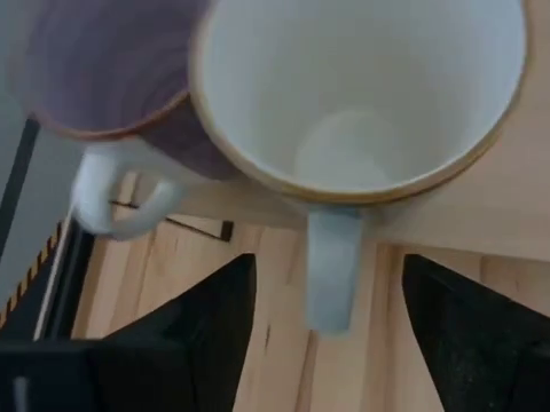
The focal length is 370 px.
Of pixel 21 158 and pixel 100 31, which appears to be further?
pixel 21 158

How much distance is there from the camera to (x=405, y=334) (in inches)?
12.49

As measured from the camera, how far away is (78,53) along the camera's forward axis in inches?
6.02

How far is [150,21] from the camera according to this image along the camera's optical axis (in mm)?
163

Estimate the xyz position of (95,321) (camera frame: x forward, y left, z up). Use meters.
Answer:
(0.383, 0.179, -0.116)

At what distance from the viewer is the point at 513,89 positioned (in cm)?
8.8

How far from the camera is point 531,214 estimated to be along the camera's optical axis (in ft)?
0.614

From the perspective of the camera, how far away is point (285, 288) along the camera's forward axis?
34.9 centimetres

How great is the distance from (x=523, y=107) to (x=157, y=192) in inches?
8.06

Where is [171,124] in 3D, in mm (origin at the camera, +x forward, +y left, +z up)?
(131, 35, 28)

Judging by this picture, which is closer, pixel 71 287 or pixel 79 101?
pixel 79 101

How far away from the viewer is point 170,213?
192 mm

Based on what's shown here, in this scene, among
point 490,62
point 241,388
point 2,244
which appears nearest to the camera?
point 490,62

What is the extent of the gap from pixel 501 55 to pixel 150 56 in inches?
5.57

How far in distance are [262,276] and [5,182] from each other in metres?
1.595

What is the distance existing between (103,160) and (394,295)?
0.881 feet

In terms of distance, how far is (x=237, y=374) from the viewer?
8.5cm
